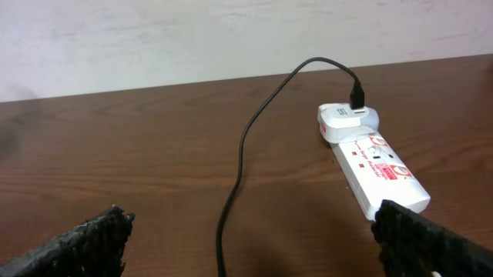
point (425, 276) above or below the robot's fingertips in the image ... below
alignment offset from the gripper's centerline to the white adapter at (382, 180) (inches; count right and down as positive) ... [5.8, 3.2]
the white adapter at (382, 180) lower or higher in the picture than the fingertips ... higher
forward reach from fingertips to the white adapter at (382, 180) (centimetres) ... 15.2
